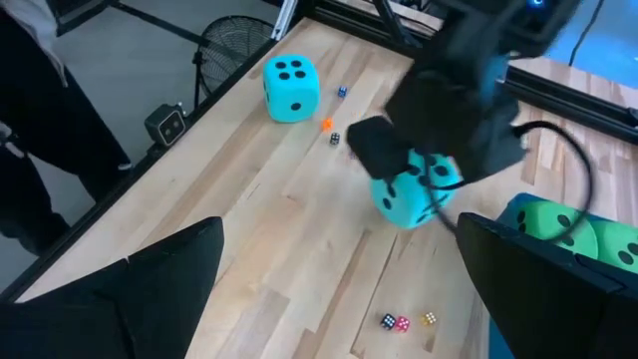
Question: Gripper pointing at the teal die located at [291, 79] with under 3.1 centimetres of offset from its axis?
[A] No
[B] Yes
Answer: [A]

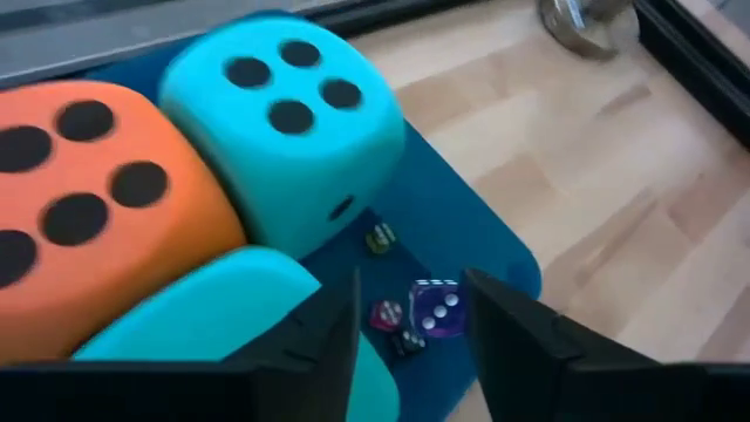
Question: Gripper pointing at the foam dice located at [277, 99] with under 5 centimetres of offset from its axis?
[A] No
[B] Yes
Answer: [A]

